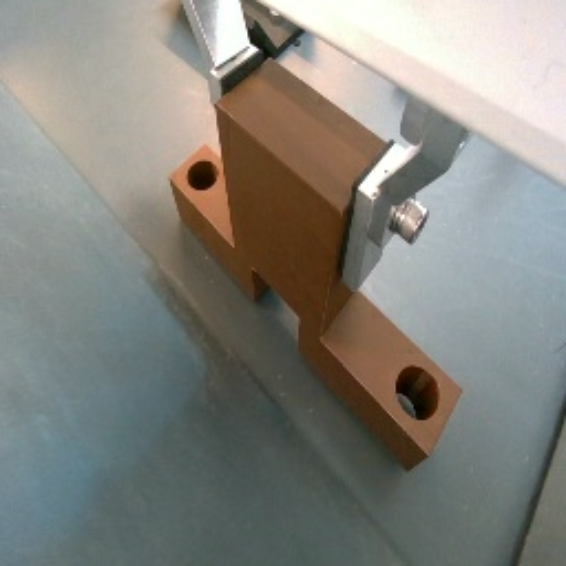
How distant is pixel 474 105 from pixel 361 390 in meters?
0.117

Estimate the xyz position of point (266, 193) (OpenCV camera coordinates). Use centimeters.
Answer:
(-0.4, -2.6, 13.6)

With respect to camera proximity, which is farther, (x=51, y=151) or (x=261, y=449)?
(x=51, y=151)

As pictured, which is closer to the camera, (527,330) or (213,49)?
(213,49)

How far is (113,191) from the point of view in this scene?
0.245m

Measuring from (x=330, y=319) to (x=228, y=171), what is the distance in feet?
0.230

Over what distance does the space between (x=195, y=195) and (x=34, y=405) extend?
0.390ft

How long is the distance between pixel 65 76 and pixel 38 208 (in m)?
0.124

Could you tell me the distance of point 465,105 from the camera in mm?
65

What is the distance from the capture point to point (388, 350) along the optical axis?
0.167 metres

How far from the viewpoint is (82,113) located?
0.274m

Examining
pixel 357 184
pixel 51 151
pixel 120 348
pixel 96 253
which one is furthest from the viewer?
pixel 51 151

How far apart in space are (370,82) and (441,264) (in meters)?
0.140

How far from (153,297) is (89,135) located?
0.137m

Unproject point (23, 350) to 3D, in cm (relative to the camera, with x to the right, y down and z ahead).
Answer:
(-13.7, 2.7, 18.4)

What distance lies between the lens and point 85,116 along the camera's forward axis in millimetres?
273

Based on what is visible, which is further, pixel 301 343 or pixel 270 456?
pixel 301 343

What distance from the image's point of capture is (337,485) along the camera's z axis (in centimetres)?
17.4

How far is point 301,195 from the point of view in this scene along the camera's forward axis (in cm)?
12.0

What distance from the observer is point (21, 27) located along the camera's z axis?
316mm

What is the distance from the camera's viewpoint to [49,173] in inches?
9.09

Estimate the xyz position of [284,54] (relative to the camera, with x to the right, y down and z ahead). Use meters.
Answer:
(0.007, -0.153, 0.305)

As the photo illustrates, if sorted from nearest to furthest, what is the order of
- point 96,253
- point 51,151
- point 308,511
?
point 308,511 < point 96,253 < point 51,151
